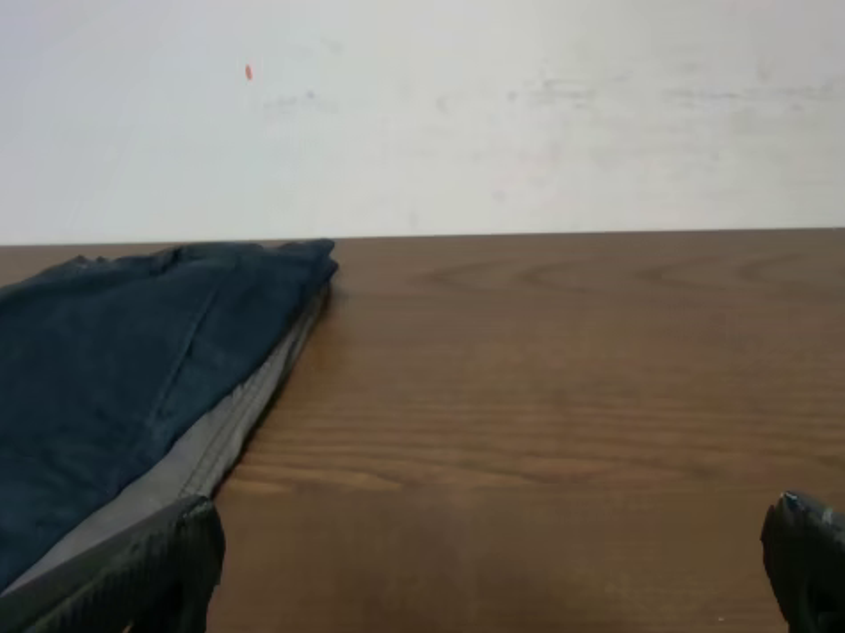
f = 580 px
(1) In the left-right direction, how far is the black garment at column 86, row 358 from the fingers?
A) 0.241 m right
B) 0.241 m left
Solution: B
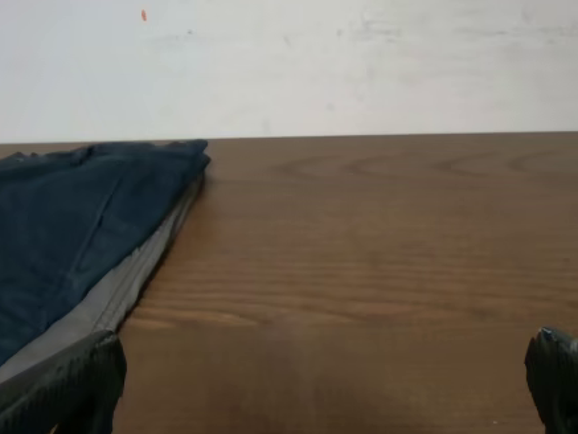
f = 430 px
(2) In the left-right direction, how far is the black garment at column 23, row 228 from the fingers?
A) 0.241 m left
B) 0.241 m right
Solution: A
